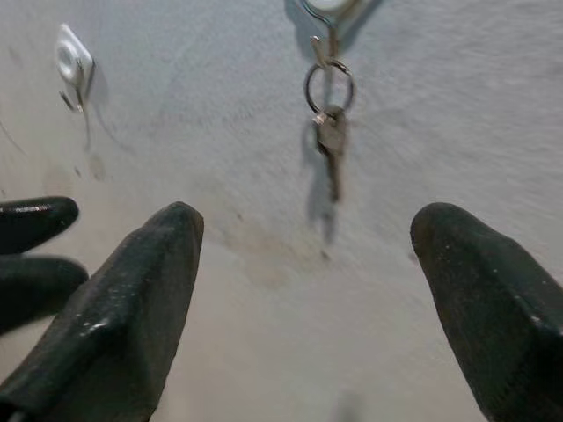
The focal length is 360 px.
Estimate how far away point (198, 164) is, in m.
0.255
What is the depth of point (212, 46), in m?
0.214
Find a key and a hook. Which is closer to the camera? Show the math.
Key: pixel (331, 122), depth ≈ 18.4 cm
Hook: pixel (79, 109), depth ≈ 31.7 cm
Depths: 18.4 < 31.7
Closer to the camera: key
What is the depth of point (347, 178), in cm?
19.3
